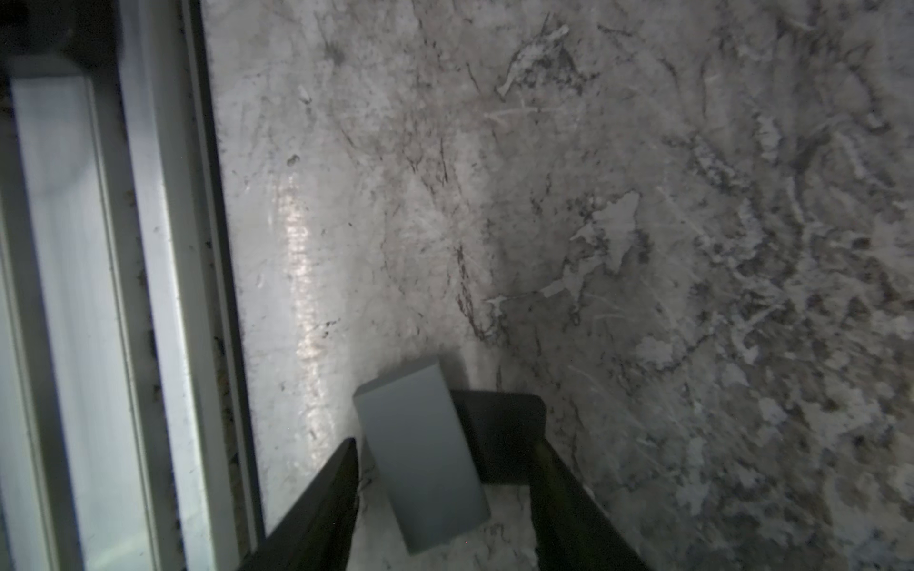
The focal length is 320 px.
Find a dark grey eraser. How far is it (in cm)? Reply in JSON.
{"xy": [436, 460], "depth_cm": 9.1}
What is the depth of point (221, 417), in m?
0.104
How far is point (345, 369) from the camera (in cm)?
10.6
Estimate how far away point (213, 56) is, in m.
0.100
